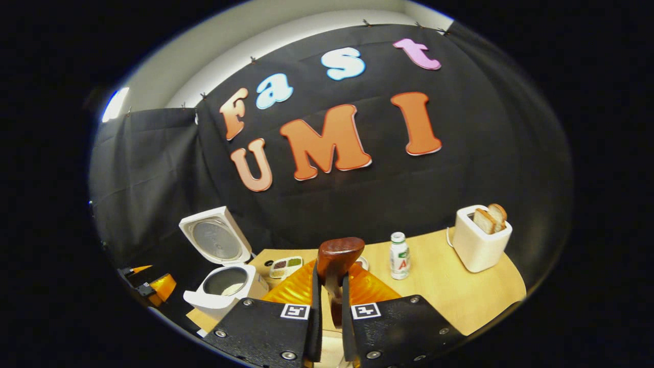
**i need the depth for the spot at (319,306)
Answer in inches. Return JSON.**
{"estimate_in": 2.8}

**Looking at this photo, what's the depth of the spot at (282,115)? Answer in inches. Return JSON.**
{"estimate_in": 27.9}

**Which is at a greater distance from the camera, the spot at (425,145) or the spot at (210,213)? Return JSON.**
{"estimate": "spot at (425,145)"}

